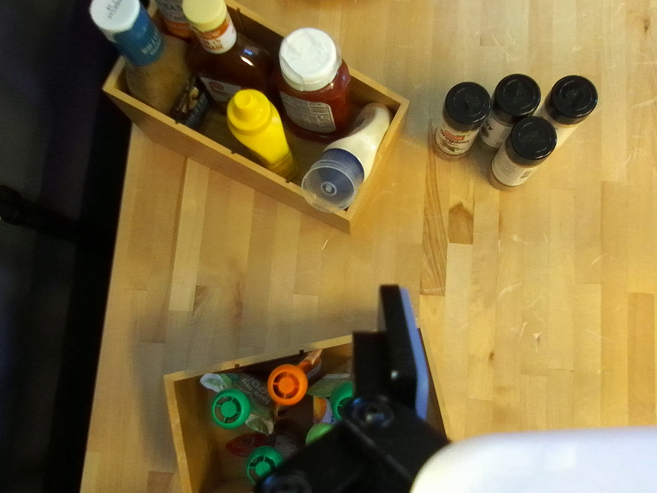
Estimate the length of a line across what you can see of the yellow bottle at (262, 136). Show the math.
Real size ≈ 4.0 cm
Edge pixels: (249, 148), (281, 120)
Size in the image = √((281 - 249)² + (148 - 120)²) = 43 px
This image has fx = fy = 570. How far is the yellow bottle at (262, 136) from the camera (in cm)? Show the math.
Distance = focal length × real size / size in the image = 570 × 4.0 / 43 = 53.0 cm
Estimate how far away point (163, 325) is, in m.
0.645
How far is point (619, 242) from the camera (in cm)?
63.2
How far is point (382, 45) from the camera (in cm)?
68.4
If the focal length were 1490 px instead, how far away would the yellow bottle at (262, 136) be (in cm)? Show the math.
Distance = focal length × real size / size in the image = 1490 × 4.0 / 43 = 138.6 cm
